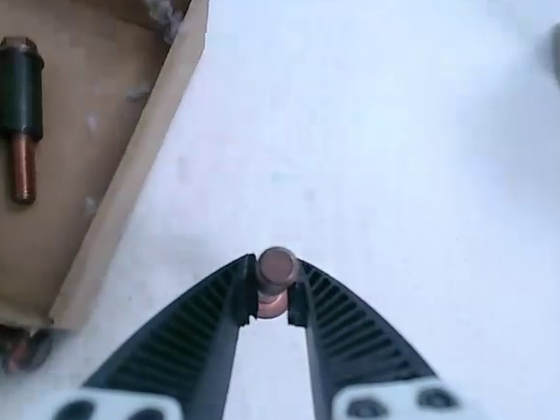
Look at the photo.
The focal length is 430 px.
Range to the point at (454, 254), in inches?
9.2 in.

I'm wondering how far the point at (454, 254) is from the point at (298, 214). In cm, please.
8.8 cm.

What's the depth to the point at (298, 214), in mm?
225 mm.

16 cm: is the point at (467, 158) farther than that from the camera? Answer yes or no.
Yes.

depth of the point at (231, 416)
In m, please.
0.190 m.

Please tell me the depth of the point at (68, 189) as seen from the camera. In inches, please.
8.0 in.

